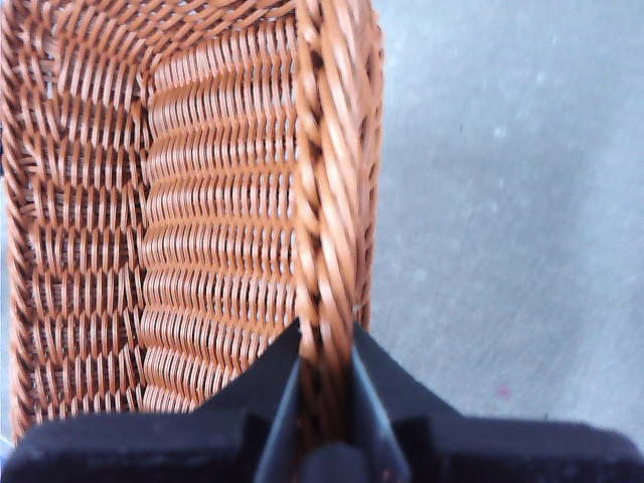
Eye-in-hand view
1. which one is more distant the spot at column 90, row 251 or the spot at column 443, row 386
Probably the spot at column 443, row 386.
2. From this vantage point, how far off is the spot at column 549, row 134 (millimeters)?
Close to 474 mm.
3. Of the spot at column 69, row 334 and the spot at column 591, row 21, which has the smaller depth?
Looks like the spot at column 69, row 334.
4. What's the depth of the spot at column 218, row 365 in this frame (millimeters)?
Close to 192 mm.
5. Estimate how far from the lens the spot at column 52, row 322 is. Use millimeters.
The camera is 210 mm from the spot at column 52, row 322.
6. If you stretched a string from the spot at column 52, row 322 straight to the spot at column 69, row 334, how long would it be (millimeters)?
~9 mm
